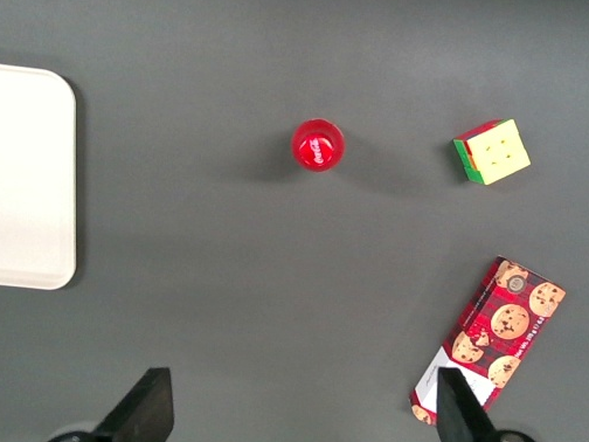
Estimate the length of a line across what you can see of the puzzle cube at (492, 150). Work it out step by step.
Real size: about 6.6 cm
Edge pixels: (463, 163), (520, 140)
Apparent size = sqrt((520 - 463)^2 + (163 - 140)^2) = 61 px
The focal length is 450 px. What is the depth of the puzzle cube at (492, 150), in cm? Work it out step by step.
Distance = focal length * real size / apparent size = 450 * 6.6 / 61 = 48.7 cm
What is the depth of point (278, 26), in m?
0.516
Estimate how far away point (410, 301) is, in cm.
59.5
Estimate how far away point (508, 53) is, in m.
0.530
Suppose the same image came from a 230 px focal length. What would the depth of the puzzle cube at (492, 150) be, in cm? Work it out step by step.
Distance = focal length * real size / apparent size = 230 * 6.6 / 61 = 24.9 cm
